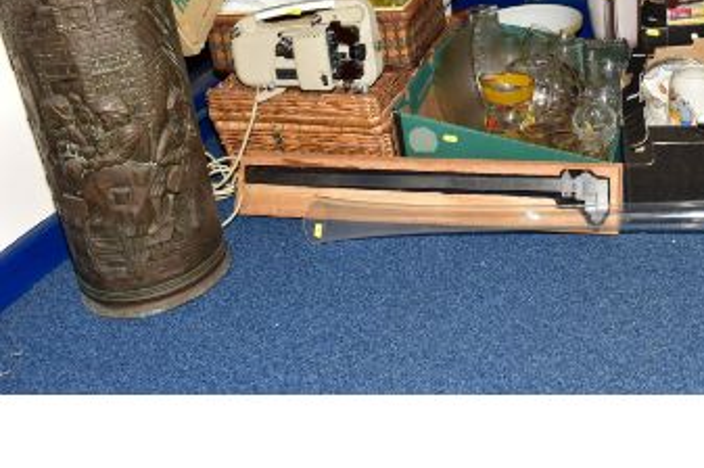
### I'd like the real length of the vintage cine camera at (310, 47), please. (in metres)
about 0.22m

